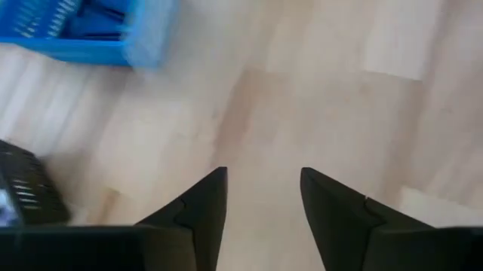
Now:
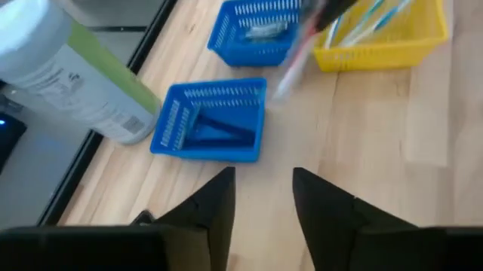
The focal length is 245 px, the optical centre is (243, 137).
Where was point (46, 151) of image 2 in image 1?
out of view
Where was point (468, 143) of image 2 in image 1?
[460, 48]
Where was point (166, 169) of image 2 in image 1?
[44, 76]
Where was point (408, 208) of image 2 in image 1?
[353, 140]
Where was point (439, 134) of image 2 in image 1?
[422, 34]
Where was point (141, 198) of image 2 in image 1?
[9, 113]
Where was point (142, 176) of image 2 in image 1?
[13, 84]
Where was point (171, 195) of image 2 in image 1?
[47, 110]
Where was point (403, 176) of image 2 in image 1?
[356, 94]
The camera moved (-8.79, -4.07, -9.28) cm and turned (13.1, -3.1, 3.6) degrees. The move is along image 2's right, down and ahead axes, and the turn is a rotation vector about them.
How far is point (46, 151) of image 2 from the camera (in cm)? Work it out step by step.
In image 1: out of view, so can't triangulate
Depth: about 180.8 cm
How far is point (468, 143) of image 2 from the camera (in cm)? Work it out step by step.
In image 1: (460, 48)
Lens distortion: small
Without the rotation = (460, 48) rotated by (-13.1, 3.1, -3.6) degrees = (466, 91)
Parallax in y = 91 - 143 = -52 px
Pixels from centre = 91 - 137 = -46 px
Depth = (focal length * move down - pixels from centre * move ahead) / parallax = (245 * (-4.07) - (-46) * (-9.28)) / (-52) = (-997.15 - 426.88) / (-52) = -1424.03 / (-52) = 27.4 cm
